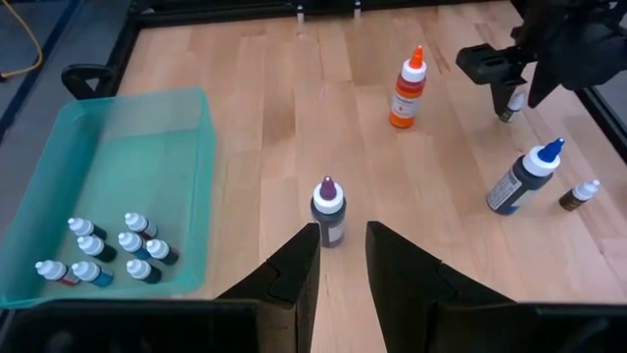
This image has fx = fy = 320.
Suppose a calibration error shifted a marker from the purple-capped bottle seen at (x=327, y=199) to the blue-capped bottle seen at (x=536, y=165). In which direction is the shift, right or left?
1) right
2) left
1) right
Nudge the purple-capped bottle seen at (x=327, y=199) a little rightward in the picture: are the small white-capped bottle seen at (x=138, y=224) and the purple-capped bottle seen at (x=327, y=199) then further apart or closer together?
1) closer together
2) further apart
2) further apart
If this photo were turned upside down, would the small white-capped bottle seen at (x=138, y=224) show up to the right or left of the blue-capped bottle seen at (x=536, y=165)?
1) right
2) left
1) right
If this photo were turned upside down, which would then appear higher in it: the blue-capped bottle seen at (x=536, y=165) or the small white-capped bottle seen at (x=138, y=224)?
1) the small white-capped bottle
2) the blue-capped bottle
1) the small white-capped bottle
